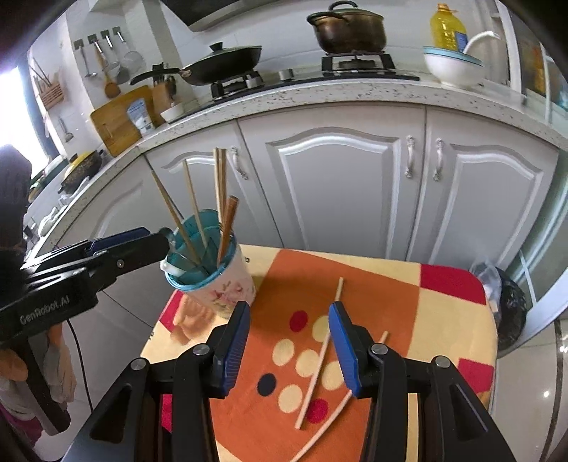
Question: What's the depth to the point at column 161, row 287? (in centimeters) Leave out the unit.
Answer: 81.5

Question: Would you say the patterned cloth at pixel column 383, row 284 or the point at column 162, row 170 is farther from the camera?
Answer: point at column 162, row 170

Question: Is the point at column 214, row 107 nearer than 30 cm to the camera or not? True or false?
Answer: false

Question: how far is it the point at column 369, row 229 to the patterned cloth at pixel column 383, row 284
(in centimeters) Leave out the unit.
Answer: 34.0

